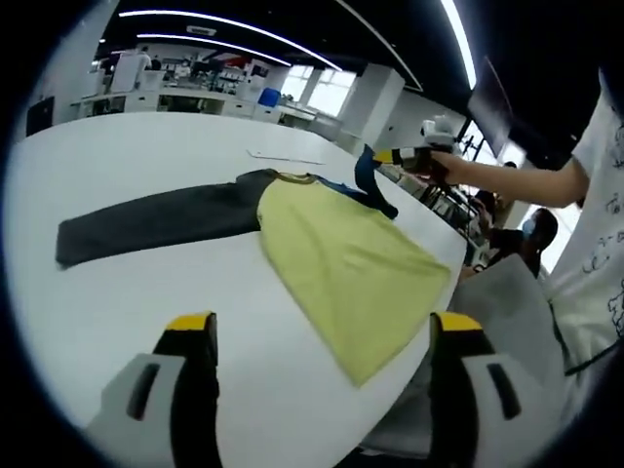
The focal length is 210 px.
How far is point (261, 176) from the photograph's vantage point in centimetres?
41.8

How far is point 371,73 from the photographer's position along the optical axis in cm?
371.0

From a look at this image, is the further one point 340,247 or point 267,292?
point 340,247

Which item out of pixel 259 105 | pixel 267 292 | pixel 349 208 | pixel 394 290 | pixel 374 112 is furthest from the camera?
pixel 374 112

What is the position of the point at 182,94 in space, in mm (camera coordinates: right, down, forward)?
(-1543, -1506, 1518)

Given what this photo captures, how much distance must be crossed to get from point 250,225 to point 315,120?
287.5 centimetres

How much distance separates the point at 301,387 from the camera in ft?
0.46

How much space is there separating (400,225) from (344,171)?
0.34 metres

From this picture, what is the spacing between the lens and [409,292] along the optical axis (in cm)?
30.6

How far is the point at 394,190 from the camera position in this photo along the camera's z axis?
861 millimetres

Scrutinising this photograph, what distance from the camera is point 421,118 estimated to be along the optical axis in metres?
4.23

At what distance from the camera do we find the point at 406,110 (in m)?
4.42

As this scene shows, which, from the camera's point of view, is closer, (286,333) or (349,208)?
(286,333)

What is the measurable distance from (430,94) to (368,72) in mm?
1706

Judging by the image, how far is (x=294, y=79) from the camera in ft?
18.41

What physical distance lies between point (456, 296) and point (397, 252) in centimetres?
19.0

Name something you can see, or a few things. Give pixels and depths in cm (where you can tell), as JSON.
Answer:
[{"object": "long-sleeved garment", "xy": [331, 253], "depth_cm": 30.8}, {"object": "thin pale strip", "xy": [288, 159], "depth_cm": 61.3}, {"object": "dark grey sleeve", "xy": [145, 219], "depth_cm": 19.9}, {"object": "broad white bench", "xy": [116, 292]}]

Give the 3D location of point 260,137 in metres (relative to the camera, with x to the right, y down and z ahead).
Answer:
(-0.235, -0.355, 0.719)
